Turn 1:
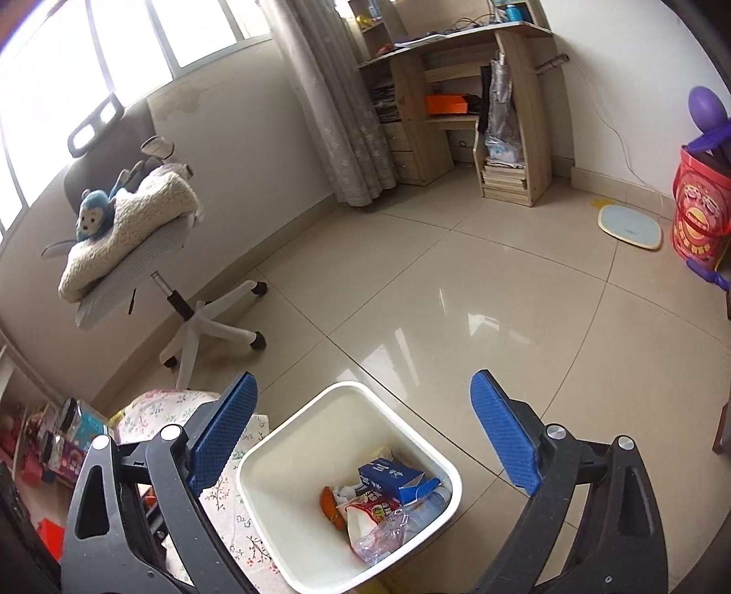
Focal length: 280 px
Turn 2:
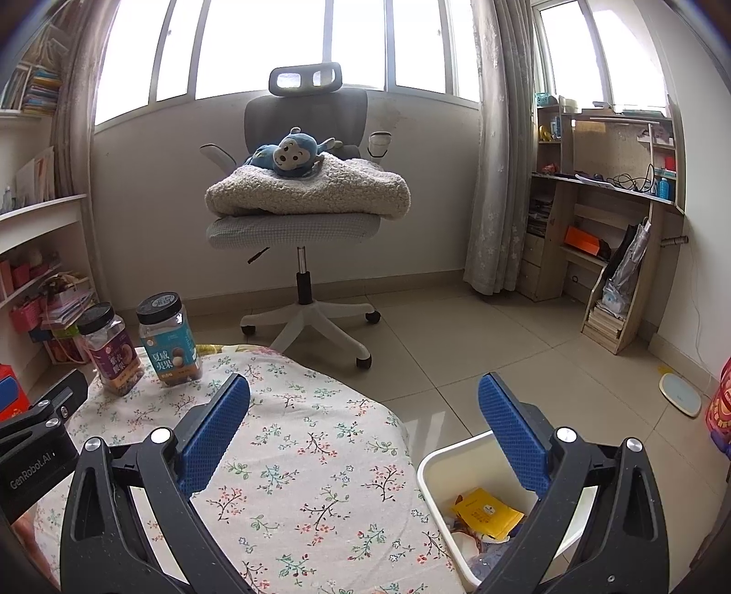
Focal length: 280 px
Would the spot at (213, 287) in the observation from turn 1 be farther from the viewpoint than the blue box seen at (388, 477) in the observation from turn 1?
Yes
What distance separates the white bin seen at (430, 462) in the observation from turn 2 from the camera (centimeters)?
32.2 cm
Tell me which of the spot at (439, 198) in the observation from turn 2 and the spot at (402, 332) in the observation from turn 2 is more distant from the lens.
The spot at (439, 198) in the observation from turn 2
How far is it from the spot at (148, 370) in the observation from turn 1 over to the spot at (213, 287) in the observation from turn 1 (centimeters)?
56.2 cm
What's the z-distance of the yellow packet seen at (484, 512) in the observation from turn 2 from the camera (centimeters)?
35.8 cm
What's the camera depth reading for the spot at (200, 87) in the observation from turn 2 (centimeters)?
87.1 cm
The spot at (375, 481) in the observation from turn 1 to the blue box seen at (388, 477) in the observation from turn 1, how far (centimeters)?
2.5 cm
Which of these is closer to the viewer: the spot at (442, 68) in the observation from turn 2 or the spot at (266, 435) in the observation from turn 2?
The spot at (266, 435) in the observation from turn 2
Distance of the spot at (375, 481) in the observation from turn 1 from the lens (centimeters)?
38.3 cm
